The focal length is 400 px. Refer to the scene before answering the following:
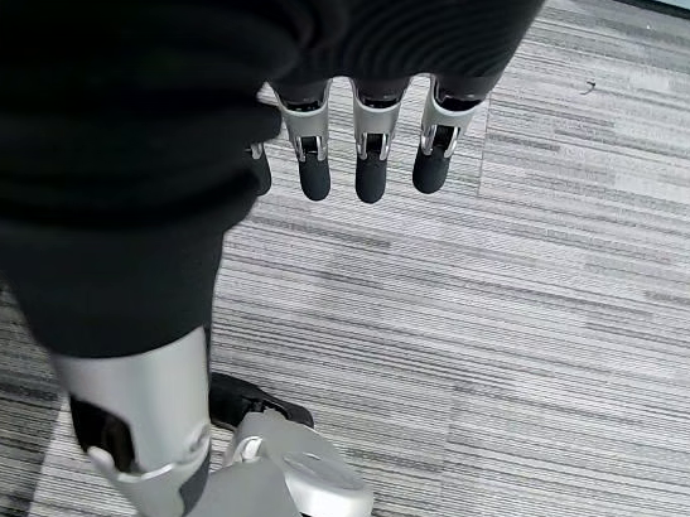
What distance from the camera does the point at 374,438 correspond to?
52.6cm

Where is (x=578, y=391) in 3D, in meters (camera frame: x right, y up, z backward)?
(0.333, -0.190, -0.557)

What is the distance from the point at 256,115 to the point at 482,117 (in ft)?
2.324

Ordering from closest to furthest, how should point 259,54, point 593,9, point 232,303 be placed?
point 259,54 < point 232,303 < point 593,9

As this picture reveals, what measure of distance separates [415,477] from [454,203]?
41.1cm

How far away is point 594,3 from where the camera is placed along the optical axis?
79.0cm

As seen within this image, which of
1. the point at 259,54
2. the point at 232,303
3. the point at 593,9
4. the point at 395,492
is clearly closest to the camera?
the point at 259,54

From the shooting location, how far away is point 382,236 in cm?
62.7

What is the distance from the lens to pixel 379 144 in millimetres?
164

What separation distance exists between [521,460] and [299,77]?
1.947 ft

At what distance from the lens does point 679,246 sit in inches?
25.08

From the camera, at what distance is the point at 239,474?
232 mm

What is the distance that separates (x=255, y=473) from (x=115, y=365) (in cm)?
21.2

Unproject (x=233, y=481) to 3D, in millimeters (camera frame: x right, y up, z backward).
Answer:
(-65, -130, -223)

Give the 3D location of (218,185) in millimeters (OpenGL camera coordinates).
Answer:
(-23, 13, -73)

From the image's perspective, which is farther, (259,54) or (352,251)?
(352,251)

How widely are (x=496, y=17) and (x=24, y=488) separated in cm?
73.0

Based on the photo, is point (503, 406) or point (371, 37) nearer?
point (371, 37)

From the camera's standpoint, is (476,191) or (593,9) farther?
(593,9)

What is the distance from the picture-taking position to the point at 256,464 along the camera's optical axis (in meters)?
0.256

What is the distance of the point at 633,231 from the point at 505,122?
271mm

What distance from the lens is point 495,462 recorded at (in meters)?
0.523

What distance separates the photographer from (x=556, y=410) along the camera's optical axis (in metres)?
0.547
